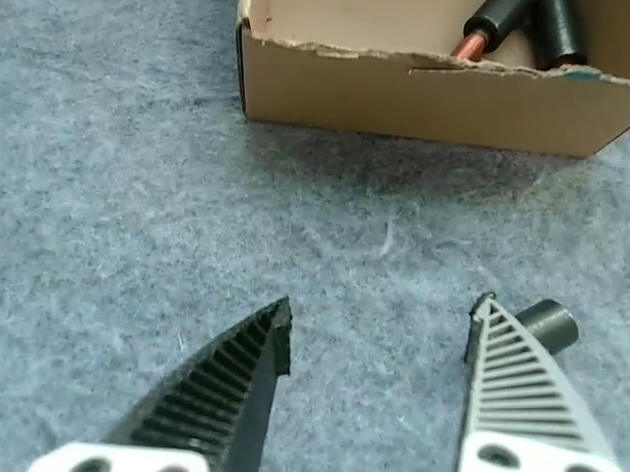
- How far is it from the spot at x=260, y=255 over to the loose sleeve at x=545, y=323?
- ~101 mm
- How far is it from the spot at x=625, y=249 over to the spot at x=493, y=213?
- ~54 mm
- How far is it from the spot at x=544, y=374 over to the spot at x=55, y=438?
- ~141 mm
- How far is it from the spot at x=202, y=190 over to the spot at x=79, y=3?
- ~104 mm
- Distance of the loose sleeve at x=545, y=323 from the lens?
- ~161 mm
